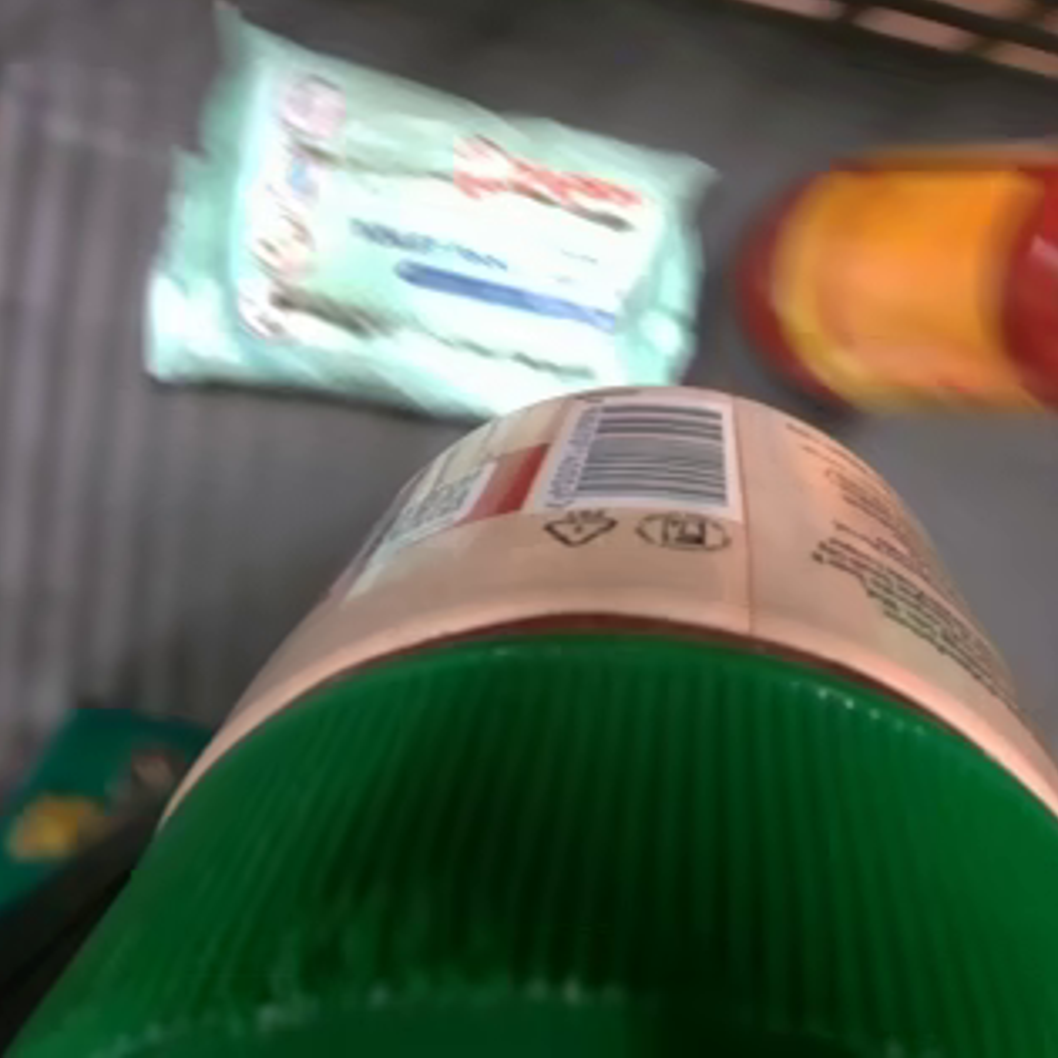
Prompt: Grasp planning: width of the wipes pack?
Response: 6.9 centimeters.

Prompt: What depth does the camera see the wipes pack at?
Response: 24.5 centimeters.

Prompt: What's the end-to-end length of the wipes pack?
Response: 12.2 centimeters.

